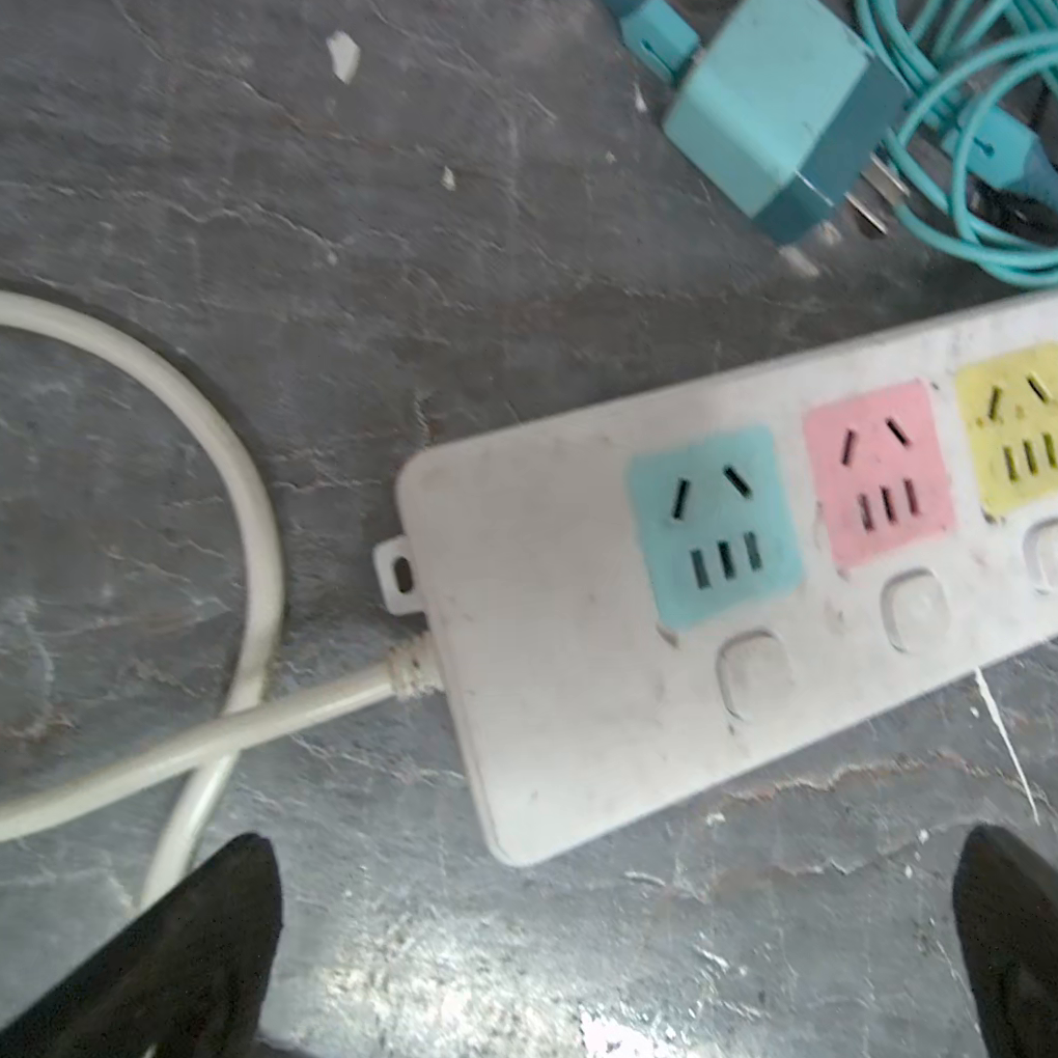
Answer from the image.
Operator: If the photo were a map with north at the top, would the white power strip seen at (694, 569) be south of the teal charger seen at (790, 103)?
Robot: yes
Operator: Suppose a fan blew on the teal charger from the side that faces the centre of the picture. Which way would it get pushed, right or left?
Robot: right
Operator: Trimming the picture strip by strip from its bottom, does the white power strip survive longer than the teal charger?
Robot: no
